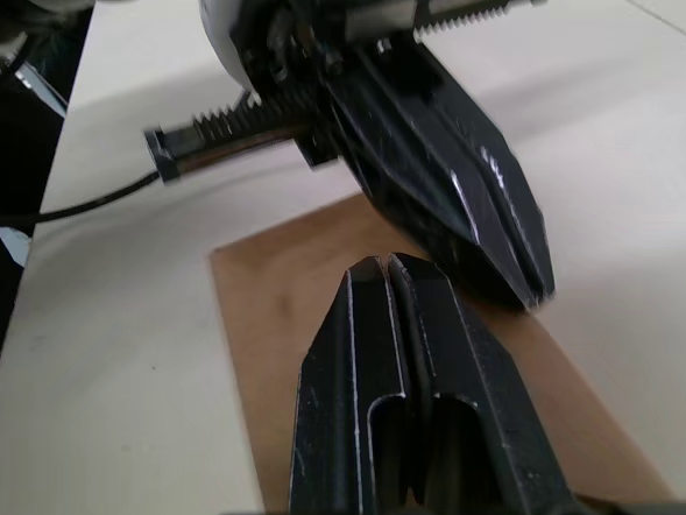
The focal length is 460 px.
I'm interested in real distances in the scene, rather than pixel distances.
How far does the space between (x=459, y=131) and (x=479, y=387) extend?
0.194 ft

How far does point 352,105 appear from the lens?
0.357 feet

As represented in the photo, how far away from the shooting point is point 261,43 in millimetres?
118

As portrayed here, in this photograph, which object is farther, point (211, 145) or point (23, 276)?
point (23, 276)

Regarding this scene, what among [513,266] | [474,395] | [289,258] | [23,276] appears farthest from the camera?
[23,276]

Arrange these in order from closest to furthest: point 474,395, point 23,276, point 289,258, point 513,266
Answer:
point 474,395
point 513,266
point 289,258
point 23,276

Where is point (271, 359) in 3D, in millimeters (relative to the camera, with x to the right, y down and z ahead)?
(-18, 25, 111)

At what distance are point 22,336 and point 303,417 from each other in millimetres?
208

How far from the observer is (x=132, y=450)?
0.539 feet

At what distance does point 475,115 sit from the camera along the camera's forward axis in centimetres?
10.1

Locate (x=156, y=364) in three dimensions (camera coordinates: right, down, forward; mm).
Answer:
(-75, 43, 182)

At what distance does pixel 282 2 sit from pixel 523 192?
0.07m

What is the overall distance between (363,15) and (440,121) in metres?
0.03

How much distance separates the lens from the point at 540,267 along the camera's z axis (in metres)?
0.09

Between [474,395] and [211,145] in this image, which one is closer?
[474,395]

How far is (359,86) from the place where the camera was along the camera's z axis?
0.11 m

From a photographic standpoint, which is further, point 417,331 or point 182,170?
point 182,170

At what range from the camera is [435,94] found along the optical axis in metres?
0.10

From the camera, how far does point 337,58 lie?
10.8 cm

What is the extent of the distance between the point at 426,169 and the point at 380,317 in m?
0.04

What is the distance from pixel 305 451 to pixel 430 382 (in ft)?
0.06

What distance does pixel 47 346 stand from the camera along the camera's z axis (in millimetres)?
205

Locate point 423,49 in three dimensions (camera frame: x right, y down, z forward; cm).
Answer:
(2.0, -5.2, 11.3)
